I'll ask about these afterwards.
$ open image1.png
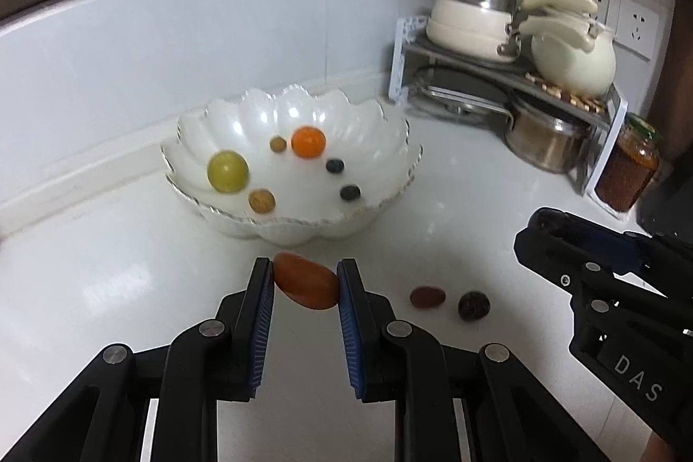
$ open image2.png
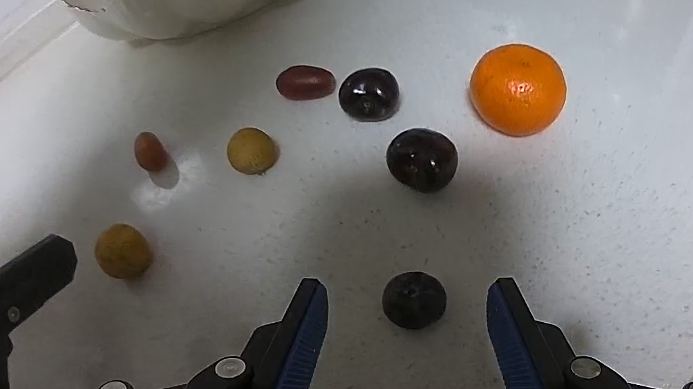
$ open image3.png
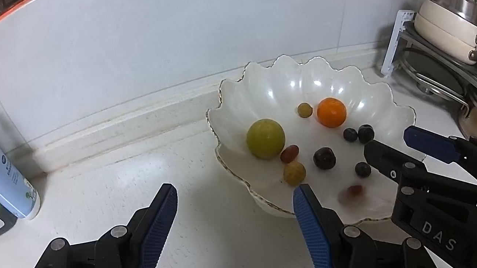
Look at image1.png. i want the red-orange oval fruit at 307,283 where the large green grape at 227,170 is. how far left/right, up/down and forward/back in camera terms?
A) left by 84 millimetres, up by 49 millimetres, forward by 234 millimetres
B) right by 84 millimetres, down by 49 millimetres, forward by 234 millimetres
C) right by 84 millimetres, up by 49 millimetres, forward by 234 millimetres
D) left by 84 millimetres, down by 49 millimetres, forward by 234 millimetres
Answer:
A
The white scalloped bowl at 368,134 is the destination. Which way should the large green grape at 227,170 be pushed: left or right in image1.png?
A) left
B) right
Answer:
B
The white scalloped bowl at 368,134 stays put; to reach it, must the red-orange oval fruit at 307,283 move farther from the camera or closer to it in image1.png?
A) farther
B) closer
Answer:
A
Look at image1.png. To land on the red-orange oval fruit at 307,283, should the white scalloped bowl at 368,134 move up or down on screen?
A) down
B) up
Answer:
A
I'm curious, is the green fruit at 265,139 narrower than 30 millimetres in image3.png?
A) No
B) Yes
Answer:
A
